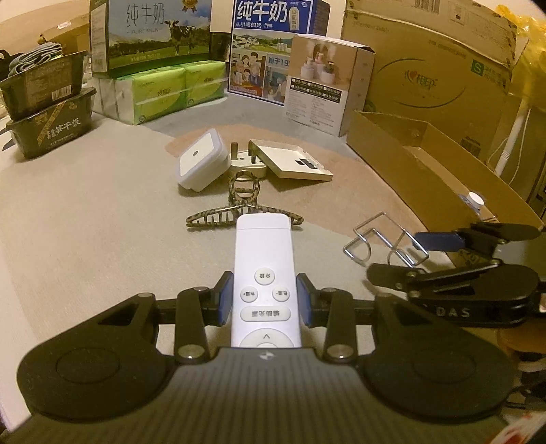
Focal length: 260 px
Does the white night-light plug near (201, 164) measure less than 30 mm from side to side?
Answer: Nope.
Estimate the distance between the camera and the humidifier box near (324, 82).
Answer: 410 mm.
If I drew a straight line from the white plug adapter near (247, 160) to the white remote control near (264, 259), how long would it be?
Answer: 181 mm.
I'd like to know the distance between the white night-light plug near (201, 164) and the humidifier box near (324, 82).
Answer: 301 mm.
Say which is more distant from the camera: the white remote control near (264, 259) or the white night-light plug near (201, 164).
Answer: The white night-light plug.
